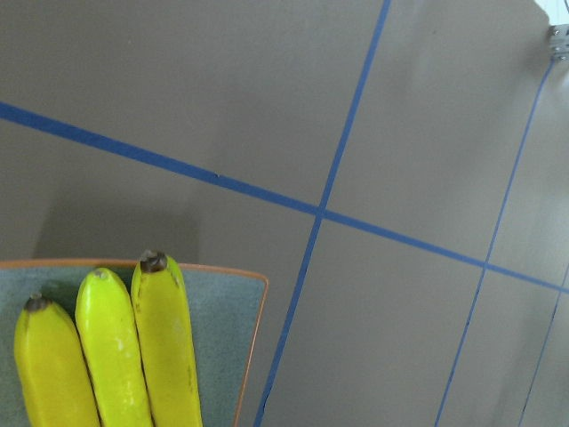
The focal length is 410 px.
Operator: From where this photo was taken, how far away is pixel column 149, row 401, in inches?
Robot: 11.2in
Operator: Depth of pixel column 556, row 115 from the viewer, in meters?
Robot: 0.752m
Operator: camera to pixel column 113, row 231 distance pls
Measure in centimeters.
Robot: 32.5cm
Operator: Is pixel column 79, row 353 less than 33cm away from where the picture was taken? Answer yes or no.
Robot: yes
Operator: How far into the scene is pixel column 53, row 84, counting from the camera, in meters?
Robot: 0.281m
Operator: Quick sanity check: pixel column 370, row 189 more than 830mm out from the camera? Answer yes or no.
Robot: no
